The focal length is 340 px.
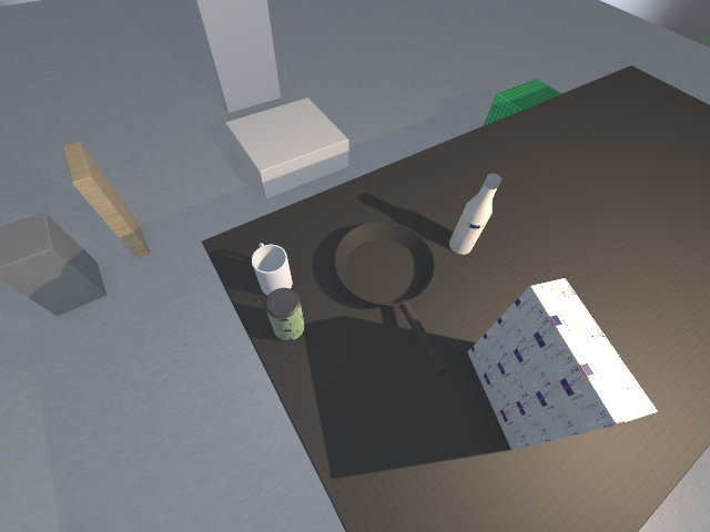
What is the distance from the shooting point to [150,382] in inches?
53.66

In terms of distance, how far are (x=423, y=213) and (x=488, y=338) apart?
1.409 feet

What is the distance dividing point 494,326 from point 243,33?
2289mm

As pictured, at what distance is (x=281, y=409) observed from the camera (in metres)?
1.331

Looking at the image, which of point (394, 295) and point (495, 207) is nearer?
point (394, 295)

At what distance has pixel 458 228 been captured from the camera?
833 mm

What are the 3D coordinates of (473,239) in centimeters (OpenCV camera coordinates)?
(28.9, -6.4, 83.5)

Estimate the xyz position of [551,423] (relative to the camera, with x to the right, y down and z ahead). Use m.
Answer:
(0.295, 0.237, 0.510)

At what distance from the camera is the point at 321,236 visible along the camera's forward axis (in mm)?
895

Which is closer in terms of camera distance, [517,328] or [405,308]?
[517,328]

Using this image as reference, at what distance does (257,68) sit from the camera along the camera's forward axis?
7.397ft

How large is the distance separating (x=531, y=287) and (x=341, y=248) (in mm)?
450

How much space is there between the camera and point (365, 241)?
2.903ft

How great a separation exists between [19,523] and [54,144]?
203.3 centimetres

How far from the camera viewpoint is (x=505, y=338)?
23.13 inches

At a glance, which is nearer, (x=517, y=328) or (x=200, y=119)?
(x=517, y=328)

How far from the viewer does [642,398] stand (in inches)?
16.41
